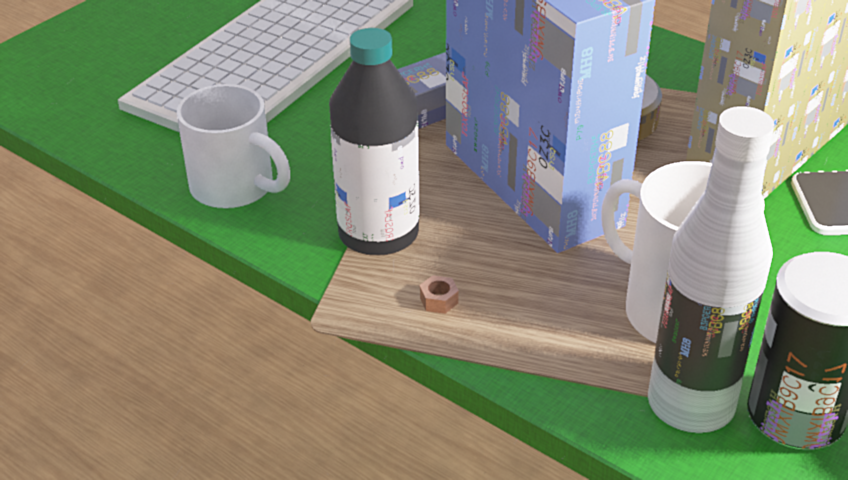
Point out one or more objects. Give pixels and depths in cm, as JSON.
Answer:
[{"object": "mug", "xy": [229, 153], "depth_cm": 96.8}, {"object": "can", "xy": [804, 355], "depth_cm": 74.5}]

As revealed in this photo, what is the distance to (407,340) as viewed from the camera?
87.9 centimetres

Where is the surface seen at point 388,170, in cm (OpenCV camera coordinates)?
(-2.6, -5.2, 89.9)

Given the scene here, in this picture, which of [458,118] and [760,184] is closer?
[760,184]

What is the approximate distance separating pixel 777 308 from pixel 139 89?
2.057 ft

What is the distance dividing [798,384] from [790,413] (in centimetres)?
2.7

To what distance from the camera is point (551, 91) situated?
2.875 feet

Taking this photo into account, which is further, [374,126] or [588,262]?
[588,262]

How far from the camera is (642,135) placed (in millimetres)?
1057

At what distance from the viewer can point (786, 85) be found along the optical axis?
3.040ft

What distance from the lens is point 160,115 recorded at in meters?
1.085

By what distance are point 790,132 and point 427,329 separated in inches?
13.57

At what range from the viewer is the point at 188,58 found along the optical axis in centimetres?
115.4

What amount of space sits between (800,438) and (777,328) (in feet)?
0.280

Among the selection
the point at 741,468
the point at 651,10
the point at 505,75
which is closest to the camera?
the point at 741,468

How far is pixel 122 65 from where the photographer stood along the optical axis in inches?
46.20

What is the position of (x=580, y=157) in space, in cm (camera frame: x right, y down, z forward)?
(11.7, -6.1, 89.9)

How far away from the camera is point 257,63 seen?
3.747ft
